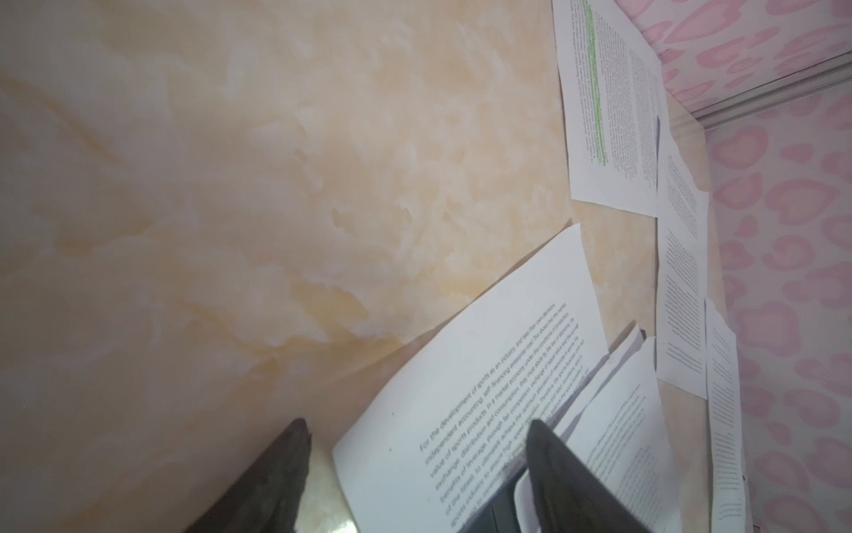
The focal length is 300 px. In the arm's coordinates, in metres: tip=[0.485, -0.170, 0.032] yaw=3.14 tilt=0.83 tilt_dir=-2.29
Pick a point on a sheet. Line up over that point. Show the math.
Sheet: at (484, 369)
Where the gripper would land: (375, 416)
Error right in the image ≈ 0.063 m
Error up in the image ≈ 0.009 m
Image right, in the arm's axes = (cos(yaw), sin(yaw)) = (cos(3.14), sin(3.14)) = (-1.000, 0.002)
Image up, in the arm's axes = (-sin(yaw), cos(yaw)) = (-0.002, -1.000)
Move = error right · image right + error up · image up = 0.063 · (-1.000, 0.002) + 0.009 · (-0.002, -1.000) = (-0.063, -0.009) m
Goal = tip + move = (0.485, -0.170) + (-0.063, -0.009) = (0.422, -0.179) m
Distance to move = √((-0.063)² + (-0.009)²) = 0.064 m
Already lined up (within 0.02 m)? 0.064 ≥ 0.02, so no
